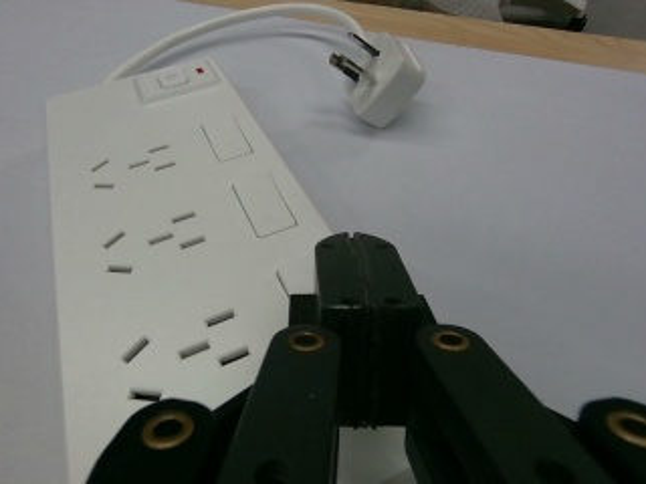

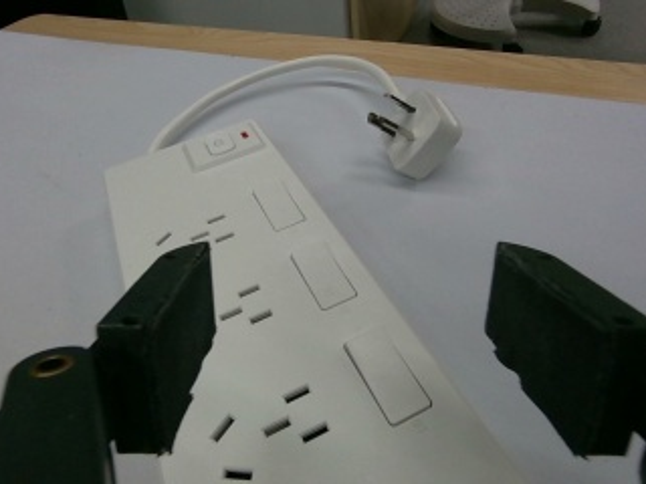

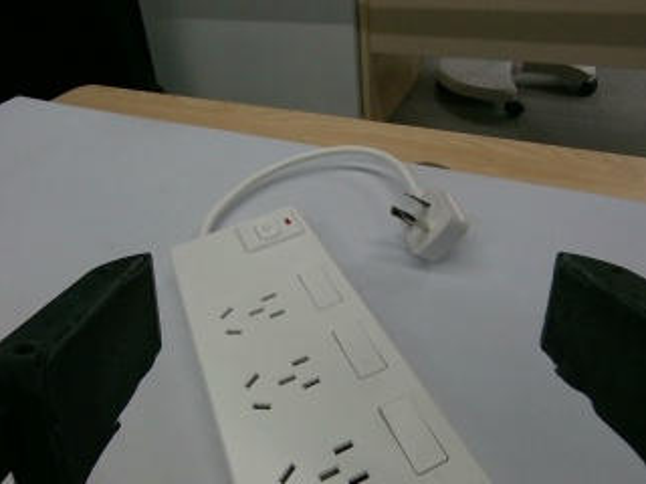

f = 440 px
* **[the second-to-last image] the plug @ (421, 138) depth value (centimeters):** 21
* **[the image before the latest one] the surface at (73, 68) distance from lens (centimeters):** 38
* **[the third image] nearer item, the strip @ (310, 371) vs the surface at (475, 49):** strip @ (310, 371)
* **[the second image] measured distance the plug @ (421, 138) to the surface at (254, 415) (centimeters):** 15
